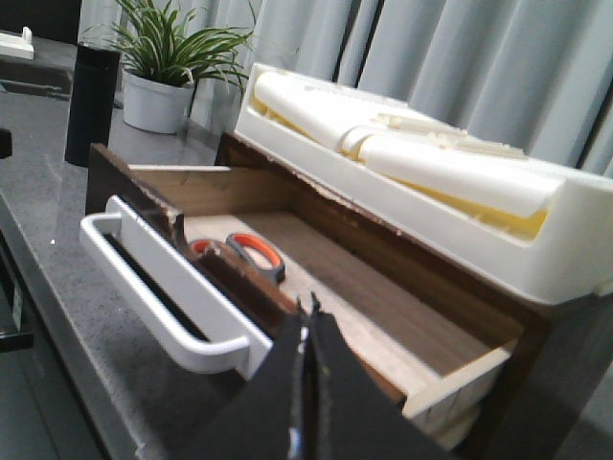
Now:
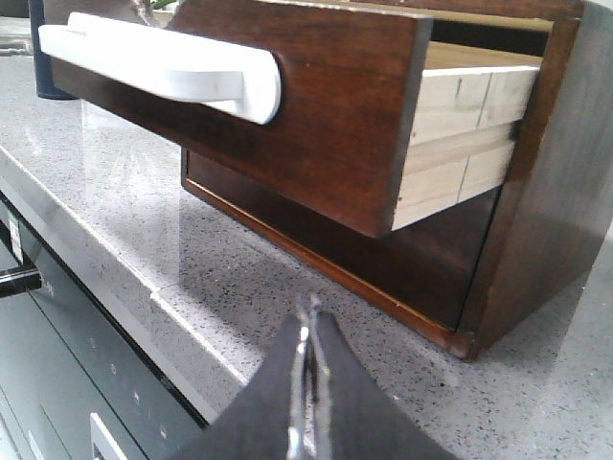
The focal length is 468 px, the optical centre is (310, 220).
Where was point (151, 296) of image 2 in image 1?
[136, 453]
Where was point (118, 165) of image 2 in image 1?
hidden
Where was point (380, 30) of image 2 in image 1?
hidden
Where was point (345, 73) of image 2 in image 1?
hidden
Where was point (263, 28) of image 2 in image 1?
[273, 322]
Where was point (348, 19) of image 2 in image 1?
hidden
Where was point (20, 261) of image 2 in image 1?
[18, 327]
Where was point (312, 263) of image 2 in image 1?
hidden
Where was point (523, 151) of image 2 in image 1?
[487, 420]
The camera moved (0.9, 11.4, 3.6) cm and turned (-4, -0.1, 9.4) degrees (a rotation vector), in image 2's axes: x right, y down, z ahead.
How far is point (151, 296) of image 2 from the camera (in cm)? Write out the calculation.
In image 1: (136, 453)
Lens distortion: small
Corrected for the turn = (136, 453) rotated by (4, 0.1, -9.4) degrees = (179, 438)
Shift in y = 438 - 296 = 142 px
Pixels from centre = 438 - 220 = 218 px
Depth = (focal length × move down - pixels from centre × move ahead) / shift = (468 × 11.4 - 218 × 3.6) / 142 = (5335.2 - 784.8) / 142 = 4550.4 / 142 = 32.0 cm
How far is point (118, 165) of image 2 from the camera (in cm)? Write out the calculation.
In image 1: hidden, so can't triangulate
Depth ≈ 54.5 cm
